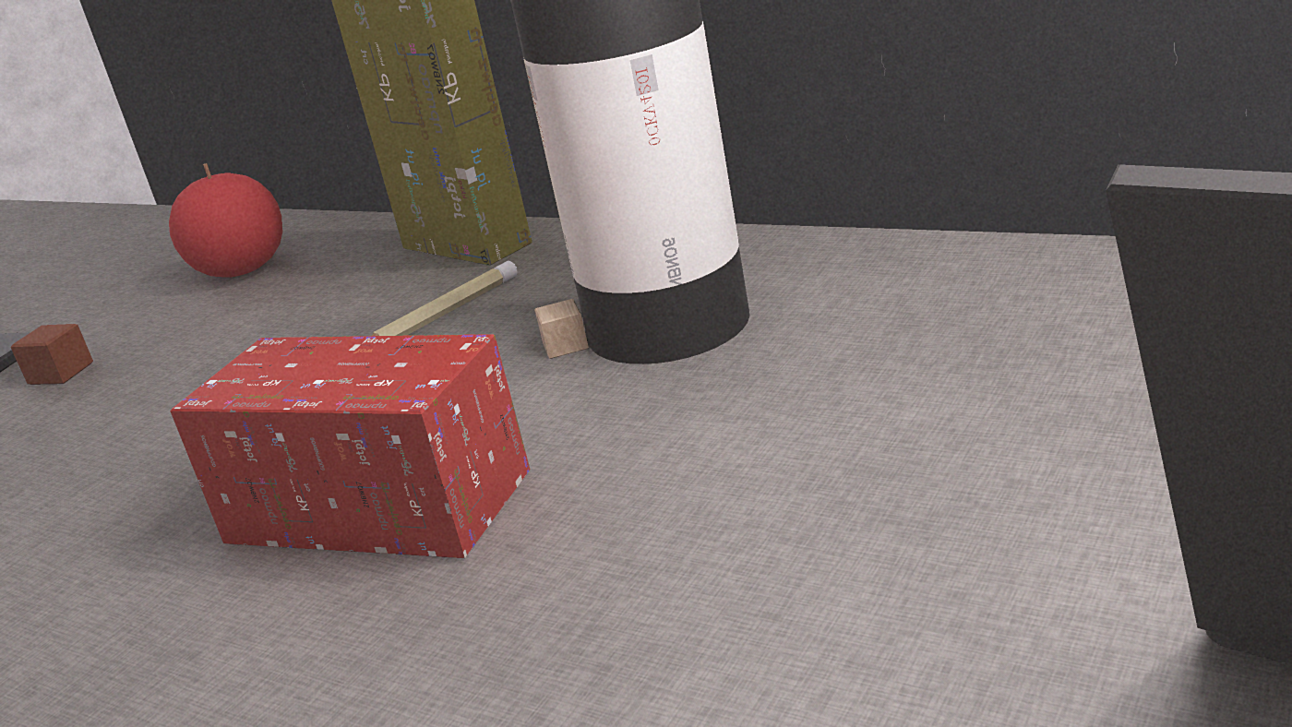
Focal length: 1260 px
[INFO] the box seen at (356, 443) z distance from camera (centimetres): 50
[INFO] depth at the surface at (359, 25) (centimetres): 78
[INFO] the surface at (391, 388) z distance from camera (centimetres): 50
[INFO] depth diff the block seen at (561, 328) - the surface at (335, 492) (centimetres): 14
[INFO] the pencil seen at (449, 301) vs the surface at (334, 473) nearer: surface at (334, 473)
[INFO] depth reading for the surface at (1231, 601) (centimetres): 37
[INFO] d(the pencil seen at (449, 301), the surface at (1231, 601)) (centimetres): 48
